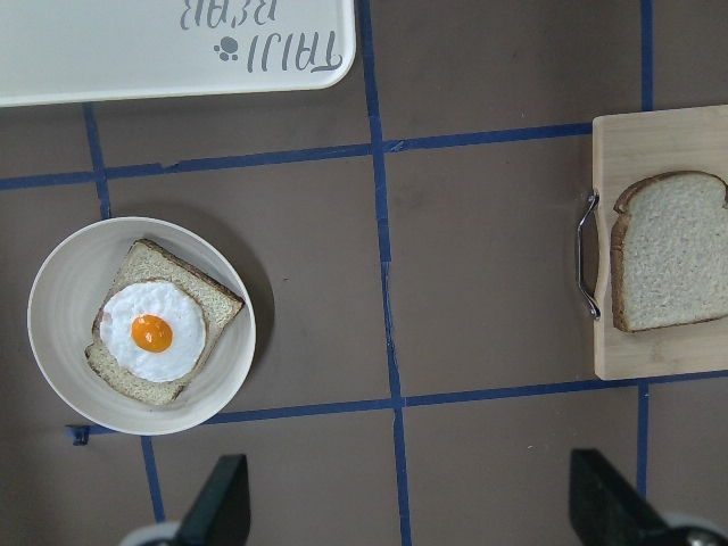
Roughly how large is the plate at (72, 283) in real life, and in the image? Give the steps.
Actual span ≈ 19.7 cm
Edges: (59, 243), (222, 406)
Span in the image = √((222 − 59)² + (406 − 243)²) = 231 px
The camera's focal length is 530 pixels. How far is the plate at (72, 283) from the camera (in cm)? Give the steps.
Depth = focal length × actual span ÷ span in the image = 530 × 19.7 ÷ 231 = 45.2 cm
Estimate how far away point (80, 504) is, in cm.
52.3
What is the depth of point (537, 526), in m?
0.53
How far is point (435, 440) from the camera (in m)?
0.51
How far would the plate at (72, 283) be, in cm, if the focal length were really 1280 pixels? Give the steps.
Depth = focal length × actual span ÷ span in the image = 1280 × 19.7 ÷ 231 = 109.2 cm
